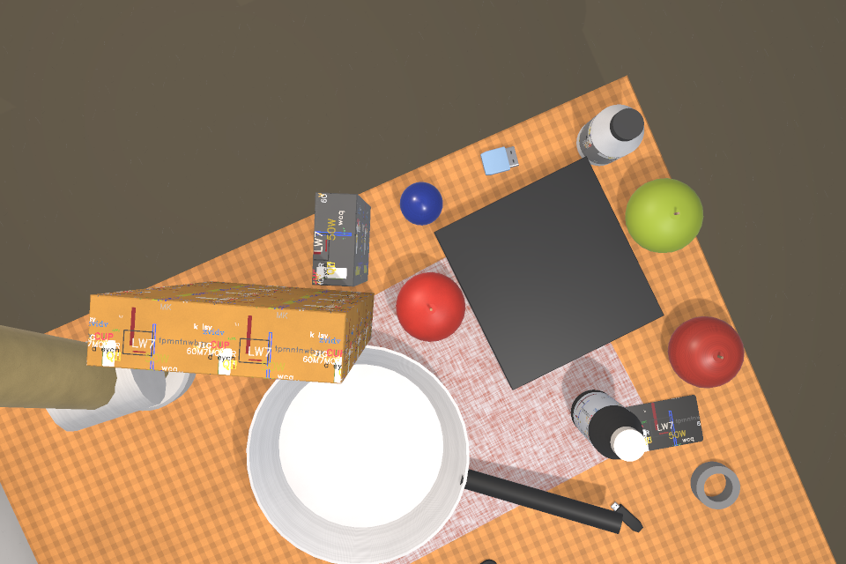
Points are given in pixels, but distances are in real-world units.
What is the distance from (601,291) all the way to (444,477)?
269 millimetres

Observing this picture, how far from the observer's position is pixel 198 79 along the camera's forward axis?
1755mm

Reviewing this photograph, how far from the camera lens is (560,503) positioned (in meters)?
0.788

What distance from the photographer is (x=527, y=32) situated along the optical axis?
1.751 m

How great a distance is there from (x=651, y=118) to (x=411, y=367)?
46.91 inches

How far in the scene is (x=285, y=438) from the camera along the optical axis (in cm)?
84.5

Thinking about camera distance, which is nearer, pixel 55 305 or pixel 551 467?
pixel 551 467

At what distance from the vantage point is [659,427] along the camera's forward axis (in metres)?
0.847

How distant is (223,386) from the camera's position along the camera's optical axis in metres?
0.849

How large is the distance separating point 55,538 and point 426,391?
0.457m

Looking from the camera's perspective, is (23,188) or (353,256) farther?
(23,188)

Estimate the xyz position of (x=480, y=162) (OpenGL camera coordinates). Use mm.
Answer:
(65, 134, -840)

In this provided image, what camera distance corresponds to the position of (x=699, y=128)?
1758mm

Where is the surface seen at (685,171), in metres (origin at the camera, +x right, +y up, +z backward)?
(0.617, 0.260, -1.761)

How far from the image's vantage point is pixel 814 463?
1783mm

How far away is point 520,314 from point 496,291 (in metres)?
0.036

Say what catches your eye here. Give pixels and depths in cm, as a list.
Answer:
- box [340, 240]: 67.2 cm
- plug [499, 160]: 83.1 cm

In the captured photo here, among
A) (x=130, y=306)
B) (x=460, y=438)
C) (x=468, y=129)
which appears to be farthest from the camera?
(x=468, y=129)
